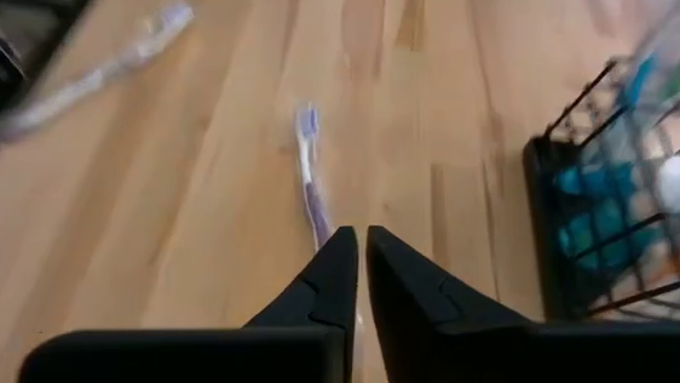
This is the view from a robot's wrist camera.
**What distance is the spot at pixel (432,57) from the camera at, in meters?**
0.38 metres

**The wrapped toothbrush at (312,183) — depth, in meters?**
0.29 metres

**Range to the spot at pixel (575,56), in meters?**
0.42 metres

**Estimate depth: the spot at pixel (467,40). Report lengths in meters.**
0.41 metres

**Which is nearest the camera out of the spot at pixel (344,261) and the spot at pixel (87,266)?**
the spot at pixel (344,261)

